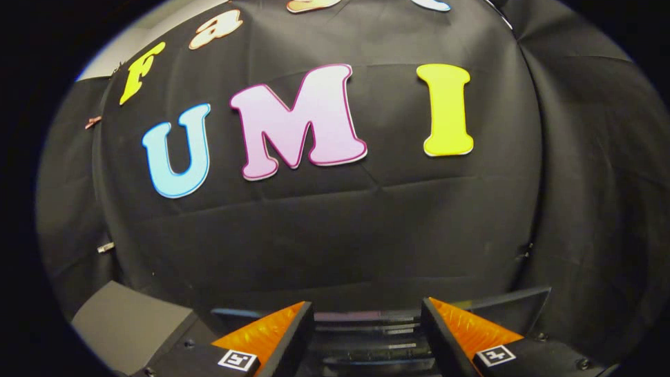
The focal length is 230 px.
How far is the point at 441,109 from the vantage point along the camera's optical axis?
53.4cm

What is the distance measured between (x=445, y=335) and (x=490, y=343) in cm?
2.4

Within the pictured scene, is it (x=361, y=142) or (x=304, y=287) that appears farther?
(x=304, y=287)

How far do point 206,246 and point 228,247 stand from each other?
99mm

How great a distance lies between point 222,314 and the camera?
0.20 m

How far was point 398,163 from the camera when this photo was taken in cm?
58.0

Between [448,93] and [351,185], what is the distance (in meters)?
0.41

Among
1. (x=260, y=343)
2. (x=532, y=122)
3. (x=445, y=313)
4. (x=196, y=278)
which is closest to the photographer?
(x=260, y=343)

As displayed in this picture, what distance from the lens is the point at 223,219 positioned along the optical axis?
666 millimetres

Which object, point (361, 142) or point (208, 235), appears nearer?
point (361, 142)

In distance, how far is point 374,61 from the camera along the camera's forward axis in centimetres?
52.5

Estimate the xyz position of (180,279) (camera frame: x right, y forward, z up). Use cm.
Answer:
(-69.2, 73.3, -40.9)

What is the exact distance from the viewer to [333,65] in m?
0.54

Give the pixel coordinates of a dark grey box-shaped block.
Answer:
(126,326)

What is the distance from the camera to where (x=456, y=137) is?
1.790ft

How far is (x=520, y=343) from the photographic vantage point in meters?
0.05

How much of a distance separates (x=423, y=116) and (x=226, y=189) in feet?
2.02

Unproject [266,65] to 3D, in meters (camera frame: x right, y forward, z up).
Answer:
(-0.214, 0.556, 0.424)
